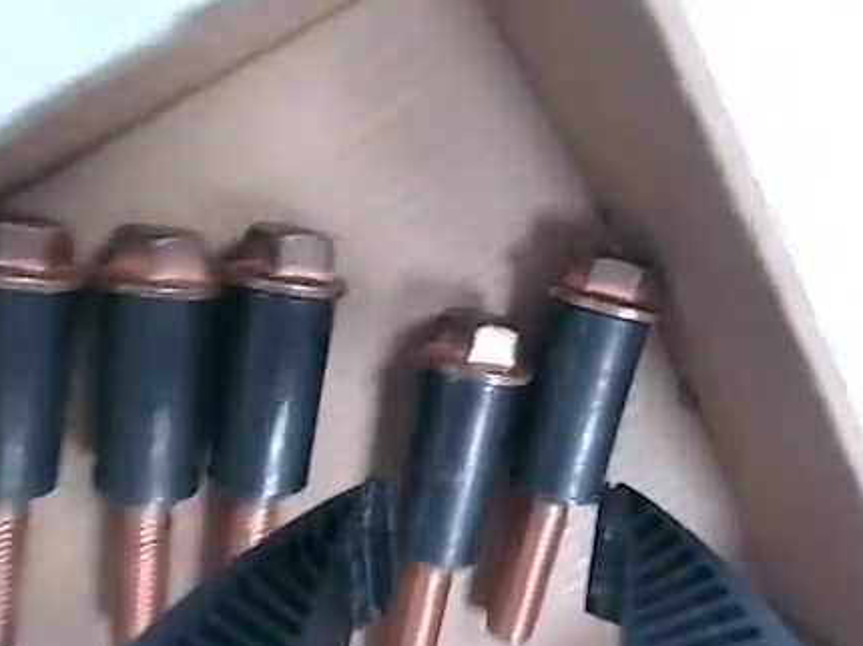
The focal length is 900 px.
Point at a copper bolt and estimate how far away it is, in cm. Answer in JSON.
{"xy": [414, 624], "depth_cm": 16.7}
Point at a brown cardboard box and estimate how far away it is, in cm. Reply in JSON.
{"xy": [466, 89], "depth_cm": 15.6}
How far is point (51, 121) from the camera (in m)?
0.114
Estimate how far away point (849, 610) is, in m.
0.164
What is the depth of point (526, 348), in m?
0.168
